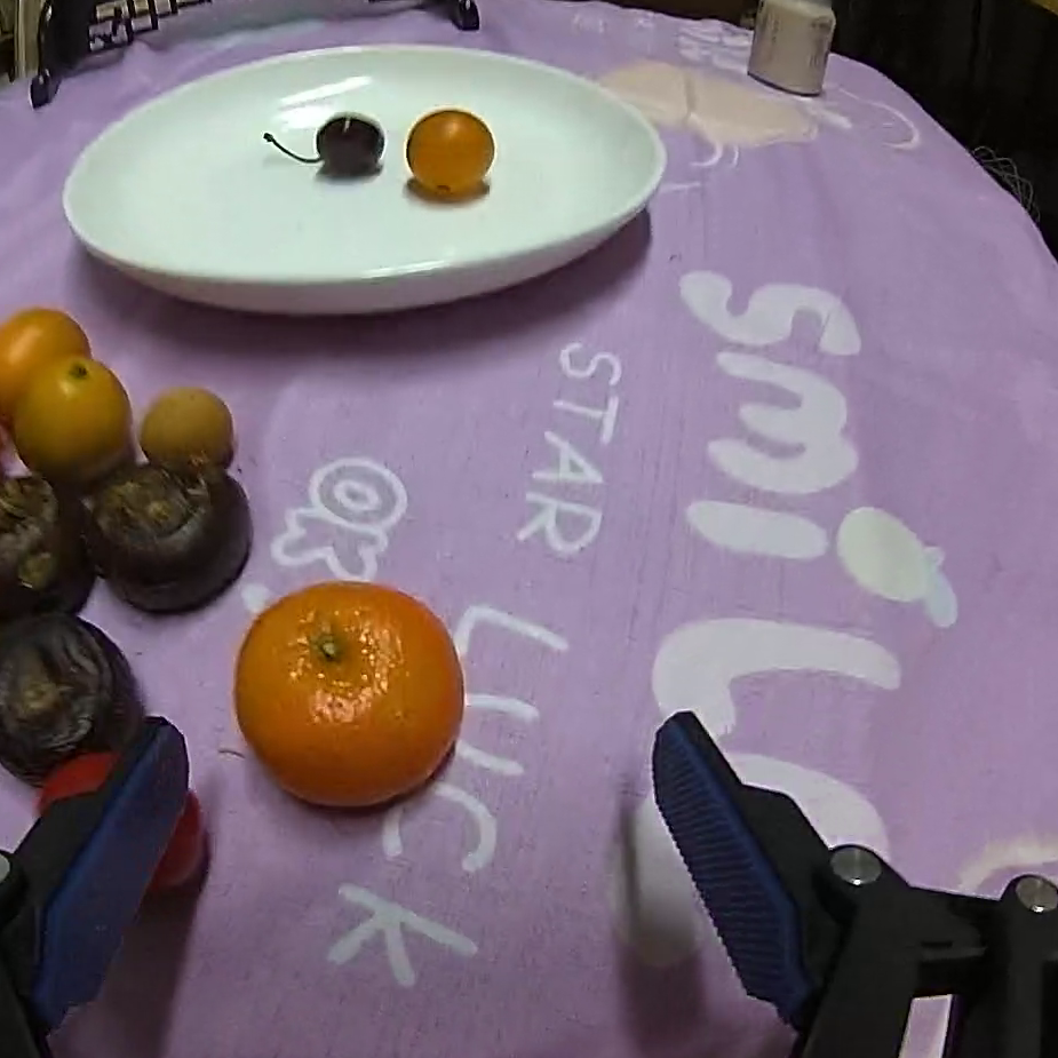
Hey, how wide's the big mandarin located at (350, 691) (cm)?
Around 4.4 centimeters, I'd say.
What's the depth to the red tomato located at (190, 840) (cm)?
11.8 centimeters.
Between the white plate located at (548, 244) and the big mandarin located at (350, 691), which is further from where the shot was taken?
The white plate, it's more distant.
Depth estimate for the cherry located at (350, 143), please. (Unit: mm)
Around 266 millimeters.
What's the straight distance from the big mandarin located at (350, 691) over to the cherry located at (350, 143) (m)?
It's about 0.243 meters.
